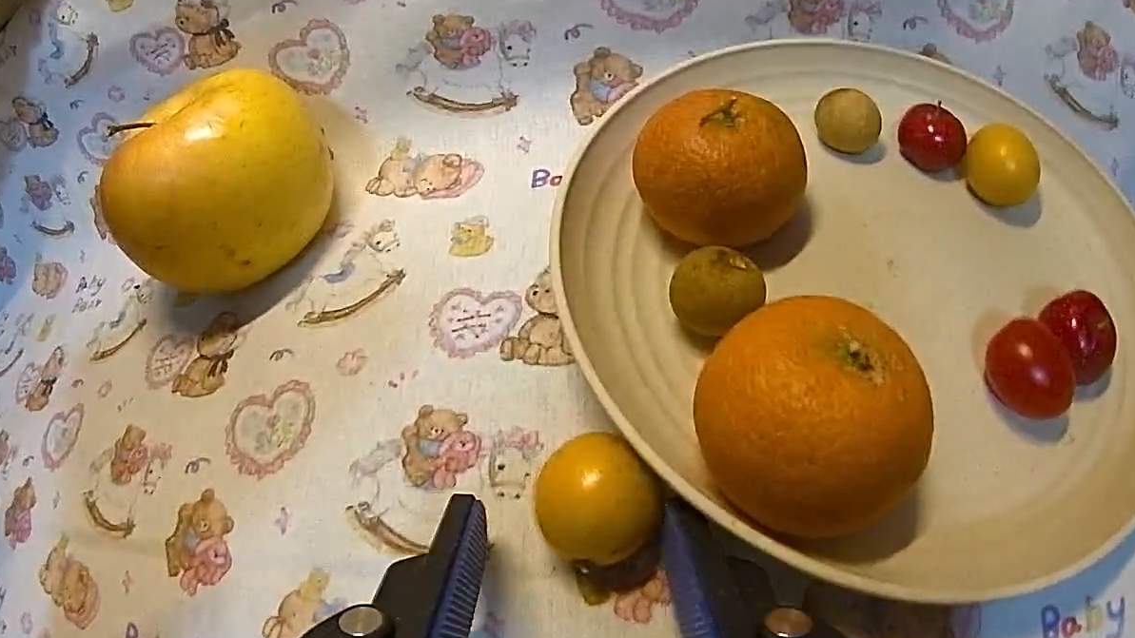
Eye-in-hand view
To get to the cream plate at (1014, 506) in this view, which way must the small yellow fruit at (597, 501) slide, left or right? right
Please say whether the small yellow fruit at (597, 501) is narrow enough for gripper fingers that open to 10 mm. no
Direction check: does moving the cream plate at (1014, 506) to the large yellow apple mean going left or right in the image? left
